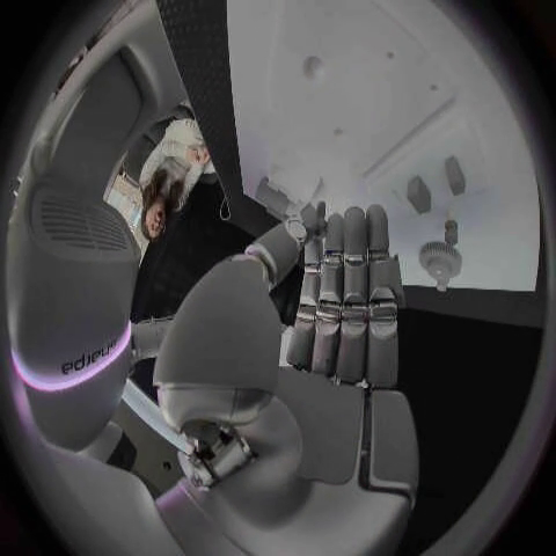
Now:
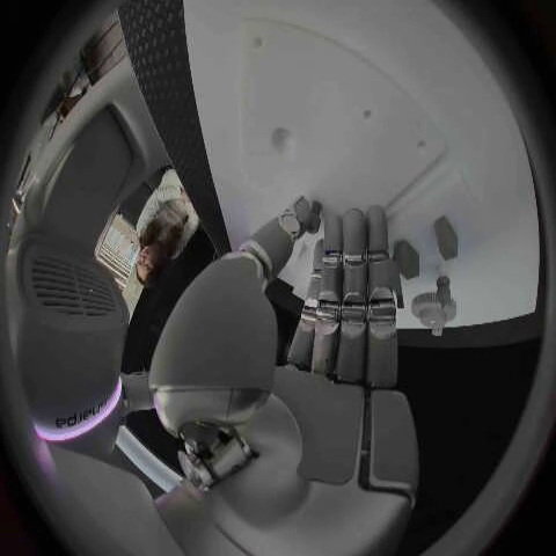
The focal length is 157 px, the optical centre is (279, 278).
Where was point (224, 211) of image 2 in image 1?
[241, 145]
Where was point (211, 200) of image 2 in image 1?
[228, 135]
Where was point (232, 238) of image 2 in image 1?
[246, 173]
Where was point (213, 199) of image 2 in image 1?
[230, 134]
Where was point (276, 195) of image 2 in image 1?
[300, 123]
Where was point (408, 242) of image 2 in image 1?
[420, 178]
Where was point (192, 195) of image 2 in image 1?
[208, 131]
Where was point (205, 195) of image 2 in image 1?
[222, 129]
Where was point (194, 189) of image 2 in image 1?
[210, 124]
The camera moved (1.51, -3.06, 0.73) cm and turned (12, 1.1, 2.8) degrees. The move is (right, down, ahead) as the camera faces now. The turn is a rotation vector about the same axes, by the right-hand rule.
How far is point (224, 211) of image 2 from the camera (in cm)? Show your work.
In image 1: (241, 145)
Lens distortion: too large to triangulate
Depth by eye ~ 21.2 cm
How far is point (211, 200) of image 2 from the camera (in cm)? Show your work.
In image 1: (228, 135)
Lens distortion: too large to triangulate
Depth by eye ~ 21.7 cm
